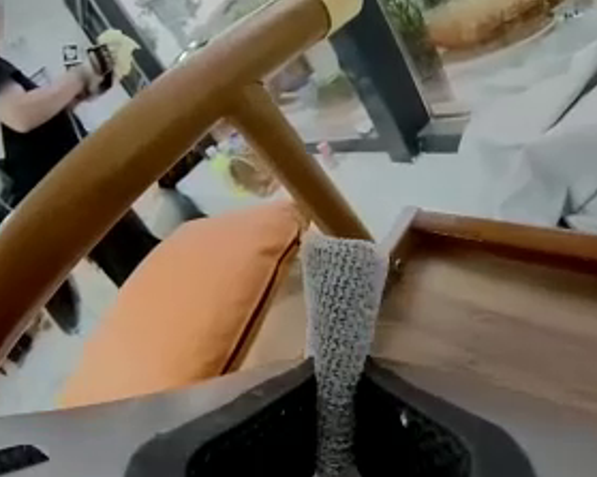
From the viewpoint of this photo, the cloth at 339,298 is 3.6 inches away.
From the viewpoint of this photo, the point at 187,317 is 18.6 inches away.
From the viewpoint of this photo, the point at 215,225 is 24.7 inches away.
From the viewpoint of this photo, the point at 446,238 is 5.7 inches away.
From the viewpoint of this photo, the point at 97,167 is 3.7 inches away.
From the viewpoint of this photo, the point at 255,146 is 5.1 inches away.
